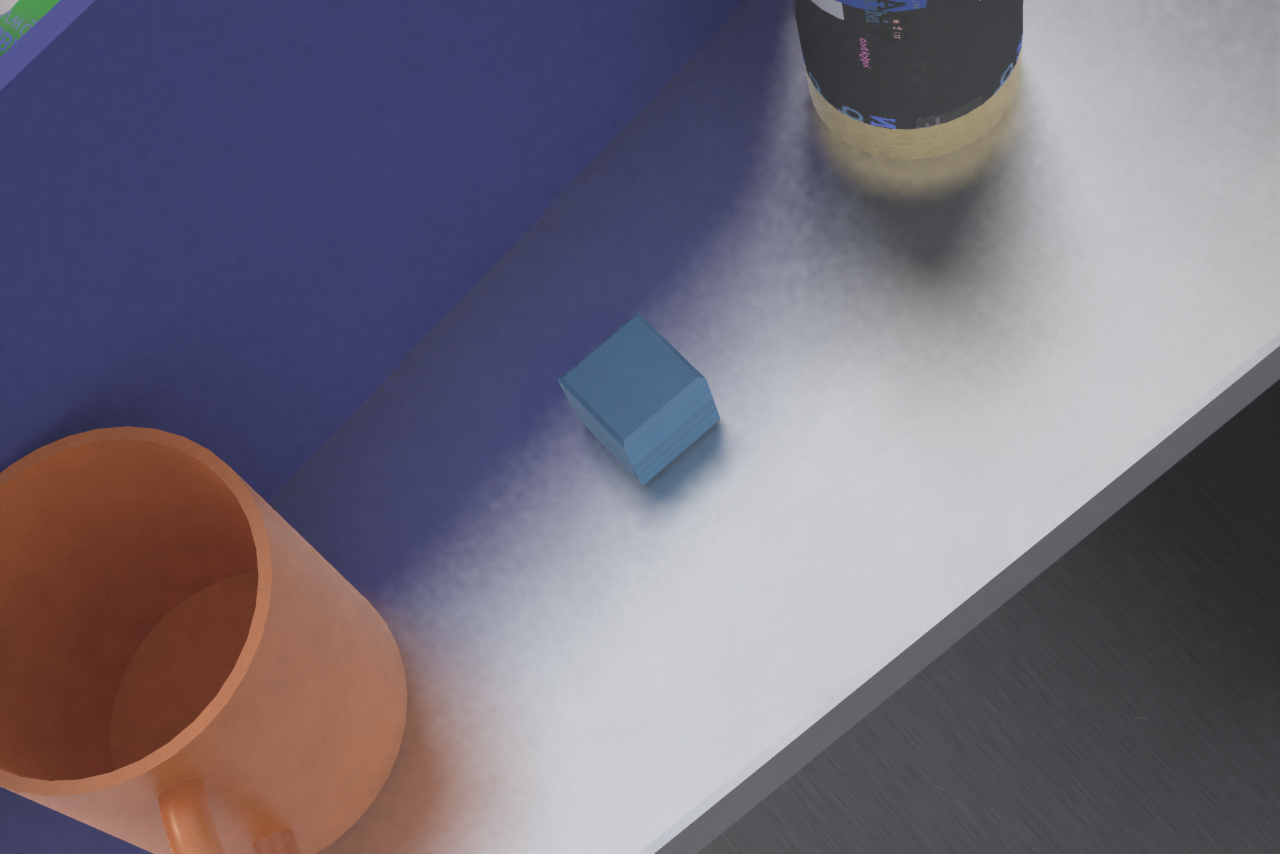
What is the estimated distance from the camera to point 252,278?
42.0 centimetres

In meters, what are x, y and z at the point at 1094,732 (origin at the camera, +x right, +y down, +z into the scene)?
(0.292, 0.196, 1.138)

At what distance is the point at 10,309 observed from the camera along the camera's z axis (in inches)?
14.40

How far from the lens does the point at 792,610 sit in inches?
17.29

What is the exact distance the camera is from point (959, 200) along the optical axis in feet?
1.566

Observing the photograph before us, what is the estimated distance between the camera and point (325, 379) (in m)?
0.467

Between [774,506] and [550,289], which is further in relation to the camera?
[550,289]

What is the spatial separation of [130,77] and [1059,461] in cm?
23.7

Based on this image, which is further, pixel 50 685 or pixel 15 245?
pixel 50 685

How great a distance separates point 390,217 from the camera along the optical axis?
447mm

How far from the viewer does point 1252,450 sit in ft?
3.917

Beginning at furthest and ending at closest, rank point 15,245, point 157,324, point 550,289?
point 550,289 → point 157,324 → point 15,245

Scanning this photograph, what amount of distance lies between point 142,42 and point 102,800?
15.3cm

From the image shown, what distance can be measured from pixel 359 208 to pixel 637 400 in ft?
0.273

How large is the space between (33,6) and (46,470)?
0.131m

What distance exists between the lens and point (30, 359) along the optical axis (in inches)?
14.91

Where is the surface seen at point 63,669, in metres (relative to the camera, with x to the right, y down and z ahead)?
(-0.141, 0.059, 0.435)

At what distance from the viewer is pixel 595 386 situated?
44.4cm

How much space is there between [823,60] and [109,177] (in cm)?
18.9

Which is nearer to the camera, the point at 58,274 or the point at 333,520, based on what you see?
the point at 58,274

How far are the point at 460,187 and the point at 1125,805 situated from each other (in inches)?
31.52

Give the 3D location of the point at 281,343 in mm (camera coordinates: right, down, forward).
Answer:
(-90, -21, 443)

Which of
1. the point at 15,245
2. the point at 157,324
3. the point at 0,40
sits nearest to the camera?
the point at 15,245
